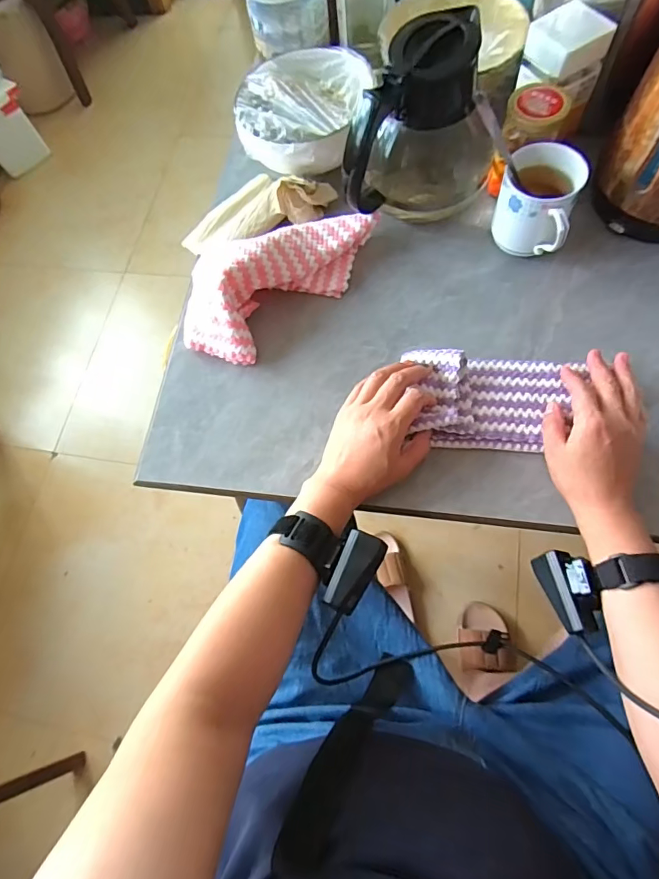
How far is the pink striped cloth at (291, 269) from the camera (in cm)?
53.0
